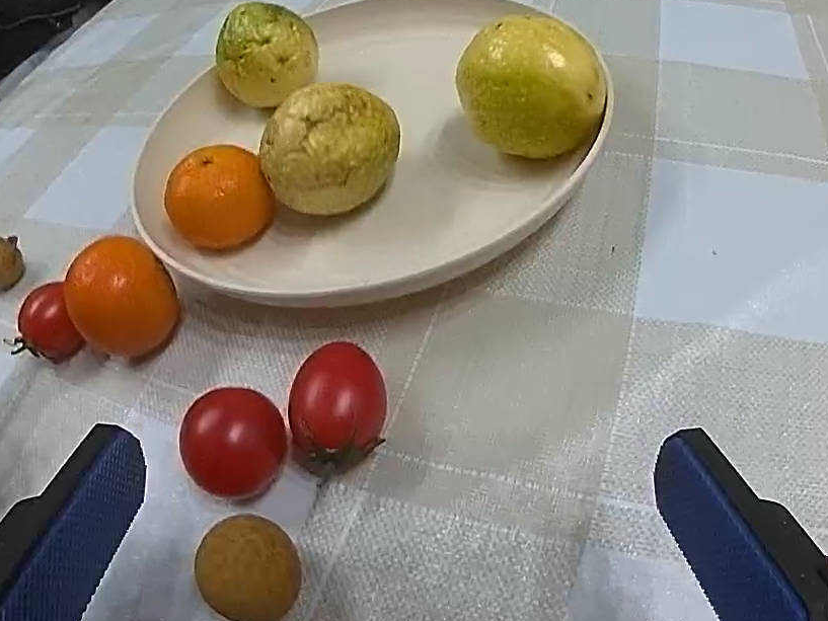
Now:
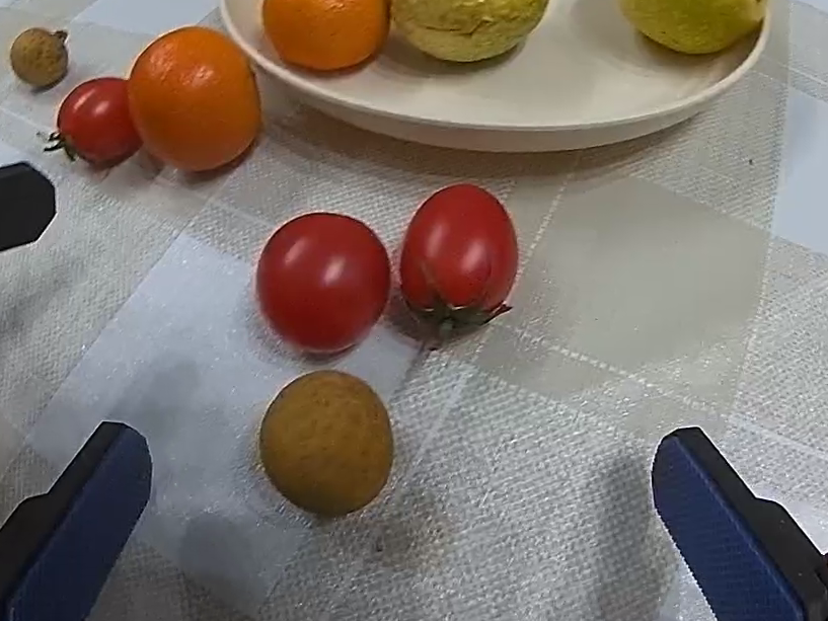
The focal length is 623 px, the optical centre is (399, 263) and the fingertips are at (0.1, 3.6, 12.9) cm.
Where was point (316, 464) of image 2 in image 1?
[232, 587]
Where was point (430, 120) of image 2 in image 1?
[301, 292]
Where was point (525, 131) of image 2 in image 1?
[382, 285]
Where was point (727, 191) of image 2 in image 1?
[589, 286]
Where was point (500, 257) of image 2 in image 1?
[367, 401]
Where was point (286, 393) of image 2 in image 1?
[208, 535]
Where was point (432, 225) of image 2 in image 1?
[308, 384]
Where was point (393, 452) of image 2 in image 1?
[303, 570]
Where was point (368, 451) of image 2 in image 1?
[269, 574]
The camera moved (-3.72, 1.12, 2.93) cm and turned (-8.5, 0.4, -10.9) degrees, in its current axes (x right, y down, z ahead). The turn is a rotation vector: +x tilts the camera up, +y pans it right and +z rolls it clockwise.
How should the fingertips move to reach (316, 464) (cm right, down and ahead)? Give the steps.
In image 1: (232, 587)
Lens distortion: too large to triangulate
Depth ≈ 10.9 cm
Right of the camera ≈ -1.5 cm
Down from the camera ≈ 3.7 cm
Offset = (right, down, depth) − fingertips = (-1.5, 3.7, 10.9) − (0.1, 3.6, 12.9) = (-1.6, 0.1, -2.0) cm
Would closing now pinch that exact spot? yes
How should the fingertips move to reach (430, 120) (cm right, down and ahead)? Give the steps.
In image 1: (301, 292)
Lens distortion: small
Without the rotation = (301, 292) rotated by (8.5, -0.4, 10.9) degrees = (301, 180)
Parallax in x = 301 − 430 = -129 px
Pixels from centre = 301 − 399 = -98 px
Depth = (focal length × move right − pixels from centre × move ahead) / parallax = (623 × (-3.72) − (-98) × 2.93) / (-129) = (-2317.56 − (-287.14)) / (-129) = -2030.42 / (-129) = 15.7 cm
Right of the camera = (x − centre x) × depth / focal length = (430 − 399) × 15.7 / 623 = 0.8 cm
Down from the camera = (y − centre y) × depth / focal length = (120 − 263) × 15.7 / 623 = -3.6 cm
Offset = (right, down, depth) − fingertips = (0.8, -3.6, 15.7) − (0.1, 3.6, 12.9) = (0.7, -7.2, 2.8) cm
Would closing now pinch that exact spot? no
